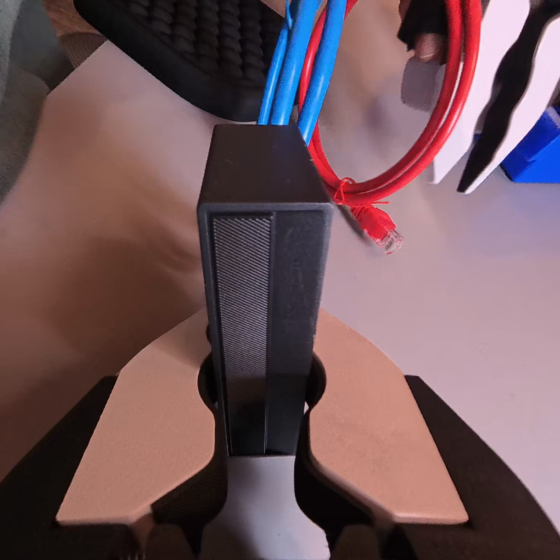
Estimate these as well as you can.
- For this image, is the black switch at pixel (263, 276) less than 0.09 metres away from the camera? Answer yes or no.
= yes
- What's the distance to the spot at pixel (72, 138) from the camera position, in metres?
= 0.22
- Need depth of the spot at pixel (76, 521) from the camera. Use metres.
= 0.05
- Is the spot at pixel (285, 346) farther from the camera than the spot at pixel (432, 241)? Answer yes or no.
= no
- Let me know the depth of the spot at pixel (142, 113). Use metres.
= 0.25
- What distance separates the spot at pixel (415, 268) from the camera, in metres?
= 0.24
